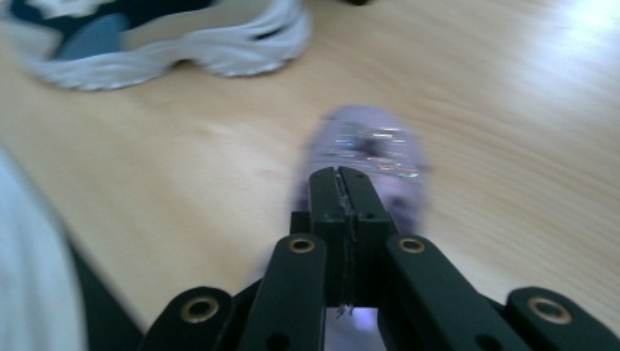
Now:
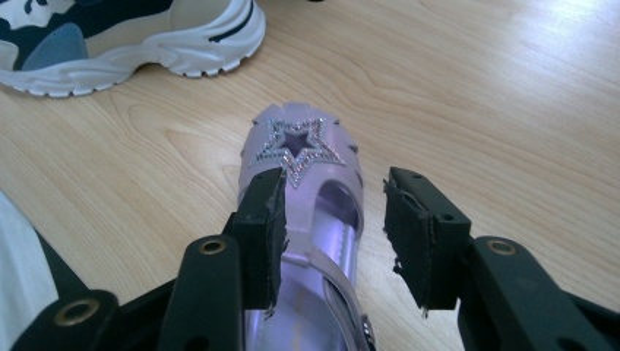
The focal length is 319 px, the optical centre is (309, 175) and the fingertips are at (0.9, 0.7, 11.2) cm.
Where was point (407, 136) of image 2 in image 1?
[456, 151]
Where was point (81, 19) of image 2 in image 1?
[129, 10]
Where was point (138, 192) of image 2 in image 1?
[172, 192]
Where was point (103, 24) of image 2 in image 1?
[145, 16]
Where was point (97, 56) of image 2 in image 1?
[136, 49]
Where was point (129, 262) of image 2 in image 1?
[161, 268]
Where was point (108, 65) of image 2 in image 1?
[146, 59]
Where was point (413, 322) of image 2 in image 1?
out of view
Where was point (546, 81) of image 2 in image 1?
[589, 95]
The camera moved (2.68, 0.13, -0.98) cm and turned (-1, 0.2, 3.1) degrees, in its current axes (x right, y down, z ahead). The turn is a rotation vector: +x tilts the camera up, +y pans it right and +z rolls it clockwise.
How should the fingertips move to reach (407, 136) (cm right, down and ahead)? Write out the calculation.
In image 1: (456, 151)
Lens distortion: small
With the camera's turn undone = (456, 151) rotated by (1, -0.2, -3.1) degrees = (453, 138)
Shift in x = 453 - 407 = 46 px
Pixels from centre = 453 - 309 = 144 px
Depth = (focal length * move right - pixels from centre * move ahead) / shift = (319 * 2.68 - 144 * (-0.98)) / 46 = (854.92 - (-141.12)) / 46 = 996.04 / 46 = 21.7 cm
Right of the camera = (x - centre x) * depth / focal length = (407 - 309) * 21.7 / 319 = 6.7 cm
Down from the camera = (y - centre y) * depth / focal length = (136 - 175) * 21.7 / 319 = -2.7 cm
Offset = (right, down, depth) - fingertips = (6.7, -2.7, 21.7) - (0.9, 0.7, 11.2) = (5.8, -3.4, 10.5) cm
Would the fingertips close on that exact spot? no
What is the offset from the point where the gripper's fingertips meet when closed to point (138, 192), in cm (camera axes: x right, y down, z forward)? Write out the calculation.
In image 1: (172, 192)
Lens distortion: small
With the camera's turn undone = (172, 192) rotated by (1, -0.2, -3.1) degrees = (172, 194)
Shift in x = 172 - 138 = 34 px
Pixels from centre = 172 - 309 = -137 px
Depth = (focal length * move right - pixels from centre * move ahead) / shift = (319 * 2.68 - (-137) * (-0.98)) / 34 = (854.92 - 134.26) / 34 = 720.66 / 34 = 21.2 cm
Right of the camera = (x - centre x) * depth / focal length = (138 - 309) * 21.2 / 319 = -11.4 cm
Down from the camera = (y - centre y) * depth / focal length = (192 - 175) * 21.2 / 319 = 1.1 cm
Offset = (right, down, depth) - fingertips = (-11.4, 1.1, 21.2) - (0.9, 0.7, 11.2) = (-12.3, 0.4, 10.0) cm
Would the fingertips close on that exact spot? no
